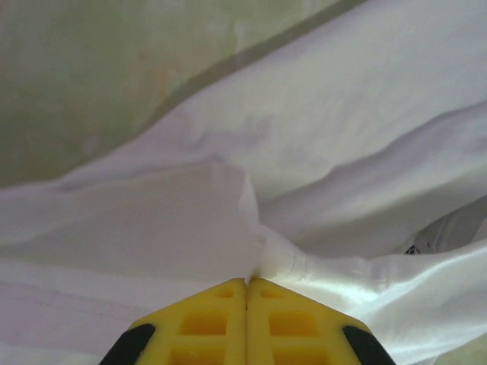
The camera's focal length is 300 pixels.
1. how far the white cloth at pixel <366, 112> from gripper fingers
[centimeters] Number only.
12.5
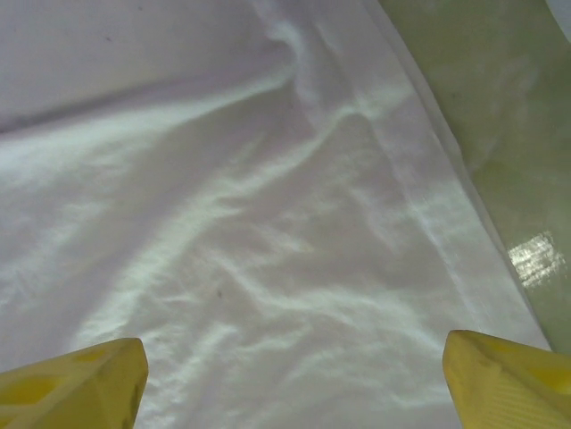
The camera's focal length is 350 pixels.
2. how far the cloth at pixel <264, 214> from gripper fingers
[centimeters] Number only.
8.4
